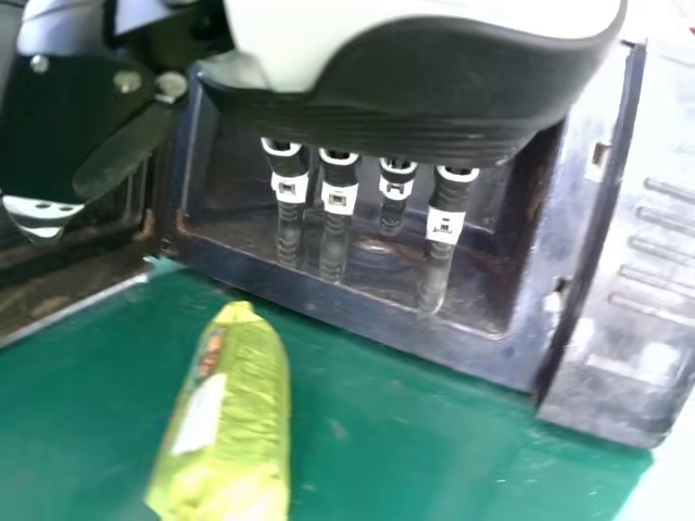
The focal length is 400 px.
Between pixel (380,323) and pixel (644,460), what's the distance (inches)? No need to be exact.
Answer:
8
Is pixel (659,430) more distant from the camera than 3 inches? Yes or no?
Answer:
Yes.
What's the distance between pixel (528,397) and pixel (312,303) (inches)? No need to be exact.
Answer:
7
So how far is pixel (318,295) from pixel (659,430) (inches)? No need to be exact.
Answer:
10
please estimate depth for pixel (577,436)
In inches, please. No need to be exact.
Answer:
8
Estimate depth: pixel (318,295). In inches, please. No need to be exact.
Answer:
11
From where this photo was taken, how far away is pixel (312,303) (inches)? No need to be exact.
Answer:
11
